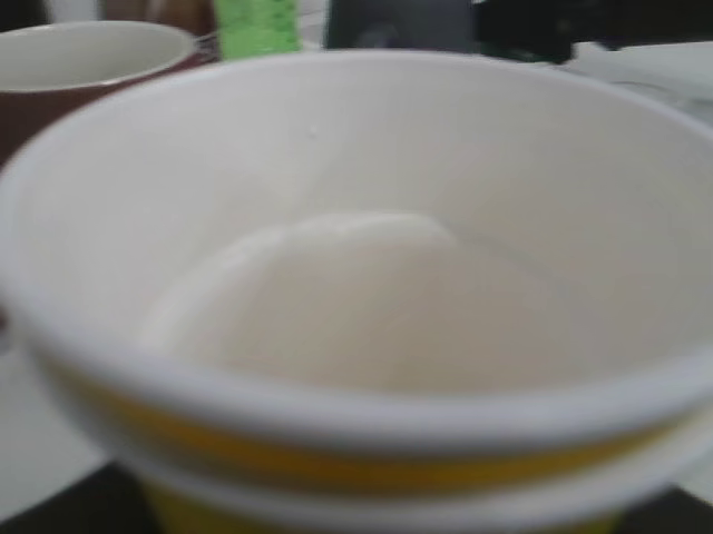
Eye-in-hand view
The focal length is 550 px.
Q: From the camera, how far is point (35, 30)?
Options: 3.7 inches | 7.9 inches
A: 7.9 inches
Q: From the camera, how far is point (5, 452)?
Options: 2.2 inches | 3.6 inches | 6.0 inches | 9.8 inches
A: 6.0 inches
Q: From the camera, how far is point (1, 383)?
Options: 6.8 inches | 3.8 inches | 2.1 inches | 1.2 inches
A: 6.8 inches
